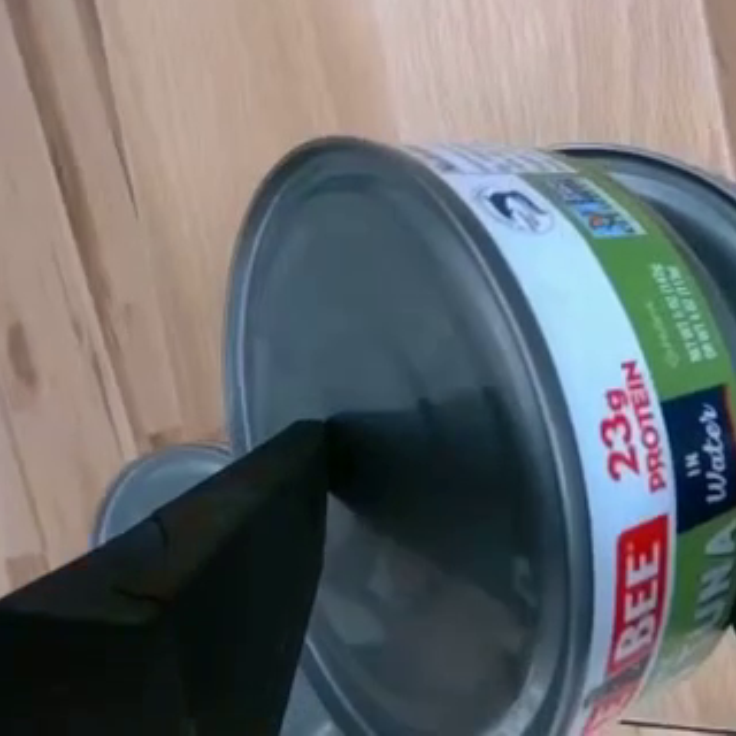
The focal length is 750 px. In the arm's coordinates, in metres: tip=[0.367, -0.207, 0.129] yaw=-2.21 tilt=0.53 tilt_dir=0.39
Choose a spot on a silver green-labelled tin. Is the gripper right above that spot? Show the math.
Silver green-labelled tin: at (484, 438)
Where the gripper would land: (522, 450)
Error right in the image ≈ 0.005 m, after correcting for the viewing angle (in raw pixels, the point is left of the landing spot)
Error up in the image ≈ 0.008 m
Image right, in the arm's axes = (cos(yaw), sin(yaw)) = (cos(-2.21), sin(-2.21)) = (-0.597, -0.803)
Image up, in the arm's axes = (-sin(yaw), cos(yaw)) = (0.803, -0.597)
Move = error right × image right + error up × image up = 0.005 × (-0.597, -0.803) + 0.008 × (0.803, -0.597) = (0.003, -0.009) m
Target = tip + move = (0.367, -0.207) + (0.003, -0.009) = (0.370, -0.216) m
Distance to move = √(0.003² + (-0.009)²) = 0.009 m
Lined up (within 0.02 m)? 0.009 < 0.02, so yes
